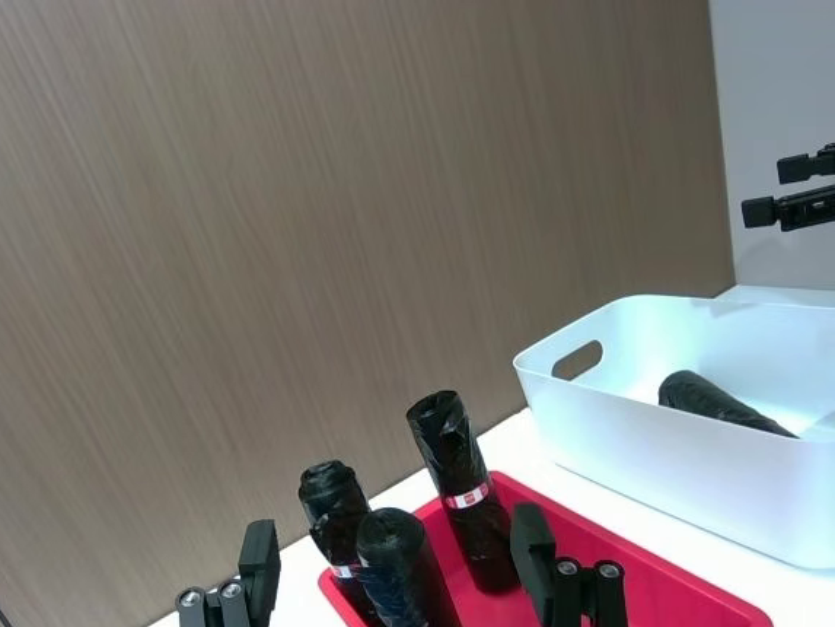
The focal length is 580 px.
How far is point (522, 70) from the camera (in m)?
0.627
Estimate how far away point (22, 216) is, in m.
0.449
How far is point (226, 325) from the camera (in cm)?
53.3
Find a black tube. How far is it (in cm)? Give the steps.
Location: (437, 419)
Edge pixels: (428, 397), (507, 590)
Size in pixels = sqrt((507 - 428)**2 + (590 - 397)**2) = 209 px
Real size ~ 16.2 cm
Depth = focal length * real size / size in pixels = 580 * 16.2 / 209 = 45.0 cm
